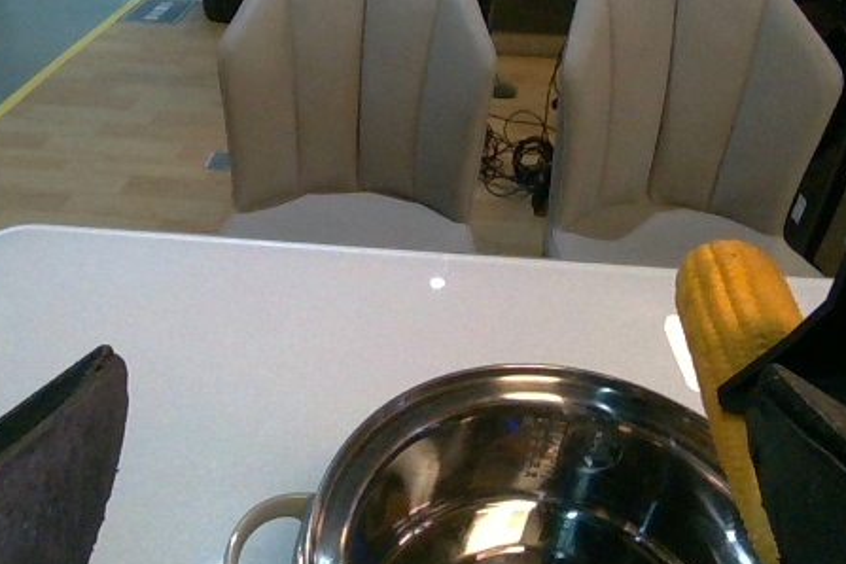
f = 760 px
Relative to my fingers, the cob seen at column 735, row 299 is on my right.
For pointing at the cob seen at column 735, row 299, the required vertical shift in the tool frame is down.
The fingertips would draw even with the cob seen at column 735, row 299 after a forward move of 16 cm.
